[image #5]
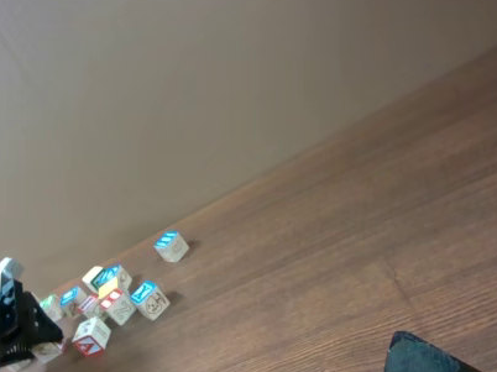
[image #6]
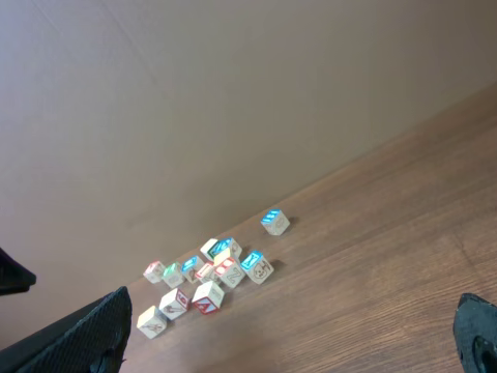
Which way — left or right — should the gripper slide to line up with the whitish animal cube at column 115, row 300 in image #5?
left
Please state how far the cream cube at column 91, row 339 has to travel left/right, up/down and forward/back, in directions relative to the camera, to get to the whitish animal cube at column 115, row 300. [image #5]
right by 2.4cm; up by 3.9cm; forward by 2.4cm
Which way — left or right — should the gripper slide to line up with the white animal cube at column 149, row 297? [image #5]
left
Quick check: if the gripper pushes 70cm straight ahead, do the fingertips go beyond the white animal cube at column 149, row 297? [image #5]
yes
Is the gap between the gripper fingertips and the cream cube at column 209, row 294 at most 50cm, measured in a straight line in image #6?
yes
